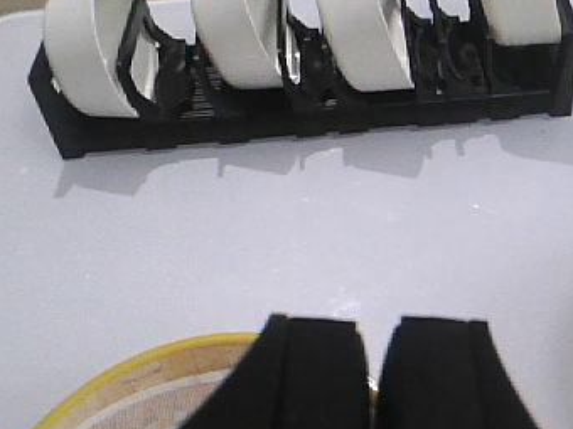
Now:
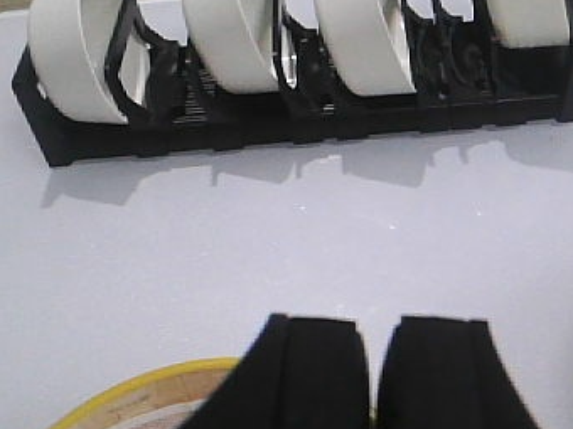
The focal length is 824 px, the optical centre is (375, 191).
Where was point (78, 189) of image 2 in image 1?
[90, 180]
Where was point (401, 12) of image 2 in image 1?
[401, 12]
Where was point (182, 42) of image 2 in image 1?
[190, 41]
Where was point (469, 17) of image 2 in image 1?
[465, 17]
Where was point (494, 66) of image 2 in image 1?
[489, 63]
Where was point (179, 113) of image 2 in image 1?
[186, 108]
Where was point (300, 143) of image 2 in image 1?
[303, 136]
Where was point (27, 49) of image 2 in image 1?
[42, 46]
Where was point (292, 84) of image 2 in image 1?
[295, 81]
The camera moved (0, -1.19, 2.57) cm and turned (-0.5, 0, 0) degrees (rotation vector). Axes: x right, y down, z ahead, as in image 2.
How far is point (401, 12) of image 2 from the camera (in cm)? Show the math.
Match in image 1: (401, 12)
Lens distortion: small
Corrected for the turn = (401, 12) rotated by (0.5, 0, 0) degrees = (401, 4)
Disparity in y = 4 - 12 = -8 px, too small to triangulate
Depth: about 65.8 cm
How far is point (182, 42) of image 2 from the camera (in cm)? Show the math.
Match in image 1: (190, 41)
Lens distortion: small
Corrected for the turn = (190, 41) rotated by (0.5, 0, 0) degrees = (190, 34)
Disparity in x = 190 - 182 = 8 px, too small to triangulate
Depth: about 70.9 cm
